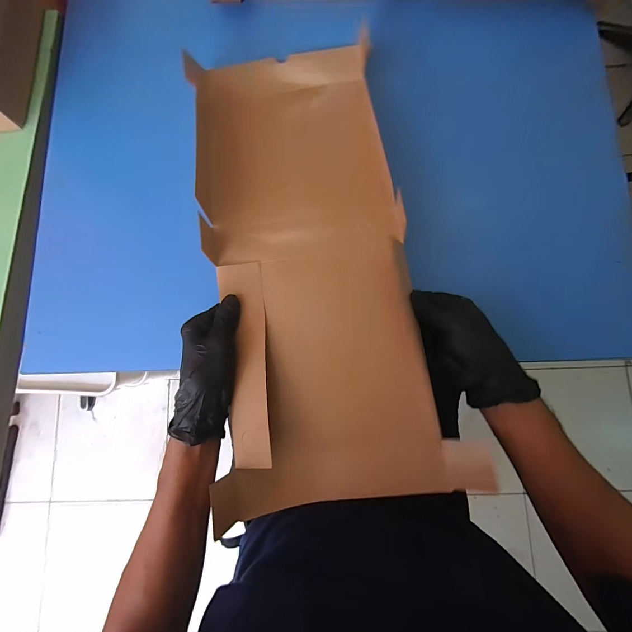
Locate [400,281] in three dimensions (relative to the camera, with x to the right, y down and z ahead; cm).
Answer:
(9.4, -3.9, 34.8)

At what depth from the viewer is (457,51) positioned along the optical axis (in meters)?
0.48

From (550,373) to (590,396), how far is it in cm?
14.3

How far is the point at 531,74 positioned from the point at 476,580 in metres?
0.74

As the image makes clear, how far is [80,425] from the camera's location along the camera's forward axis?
3.647ft

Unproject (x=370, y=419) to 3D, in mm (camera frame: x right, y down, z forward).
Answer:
(59, 112, 339)

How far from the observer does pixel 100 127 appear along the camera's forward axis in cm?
52.4

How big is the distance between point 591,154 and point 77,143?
0.77 metres

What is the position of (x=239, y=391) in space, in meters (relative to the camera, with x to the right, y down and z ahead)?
(-0.082, 0.081, 0.333)

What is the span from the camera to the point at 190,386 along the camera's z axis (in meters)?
0.30

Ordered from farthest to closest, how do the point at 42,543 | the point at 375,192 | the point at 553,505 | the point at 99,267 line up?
the point at 42,543 > the point at 99,267 > the point at 375,192 > the point at 553,505

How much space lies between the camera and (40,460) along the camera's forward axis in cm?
110.7

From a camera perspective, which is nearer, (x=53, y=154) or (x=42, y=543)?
(x=53, y=154)

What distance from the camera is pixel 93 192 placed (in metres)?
0.52

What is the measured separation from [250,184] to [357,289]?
19.6 centimetres

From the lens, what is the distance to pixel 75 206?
19.49 inches

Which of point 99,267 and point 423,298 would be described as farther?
point 99,267

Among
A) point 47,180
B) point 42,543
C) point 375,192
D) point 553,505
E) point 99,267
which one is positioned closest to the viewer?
point 553,505

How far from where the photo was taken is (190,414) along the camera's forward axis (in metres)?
0.30

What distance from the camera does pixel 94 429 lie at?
3.667 feet

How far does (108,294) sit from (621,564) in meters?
0.76

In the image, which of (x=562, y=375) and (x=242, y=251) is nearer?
(x=242, y=251)

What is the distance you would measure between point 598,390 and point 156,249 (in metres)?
1.52
